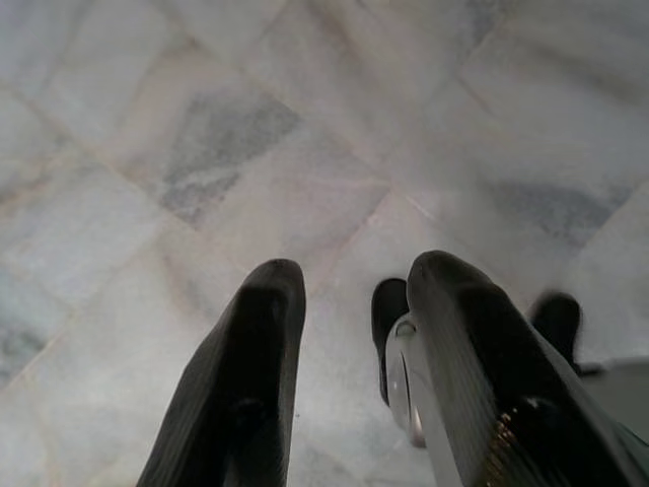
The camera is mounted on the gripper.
**How far is the point at x=27, y=420 from where the picture was taken? Tell me briefly.**
Around 0.682 m.

**please estimate depth for the point at x=602, y=282
Answer in a sentence.**
I'd estimate 0.631 m.

**Give me the range from the camera to the point at x=143, y=280. Answer in a sentence.**
The point at x=143, y=280 sits about 0.675 m away.

**camera to the point at x=50, y=174 distance pls
Answer in a sentence.**
The camera is 0.690 m from the point at x=50, y=174.

**How much distance lies between the point at x=127, y=322 and the point at x=18, y=381, point to point? Answer in a sentence.**
That's roughly 0.214 m.

**How far does the camera sit from the point at x=18, y=381? Answer in a sentence.**
I'd say 0.685 m.

**Between the point at x=602, y=282 and the point at x=107, y=124, how far is it? Answer in a sentence.**
They're about 0.836 m apart.

**What's the depth of the point at x=127, y=322 in this frame? Tell me briefly.**
Roughly 0.675 m.

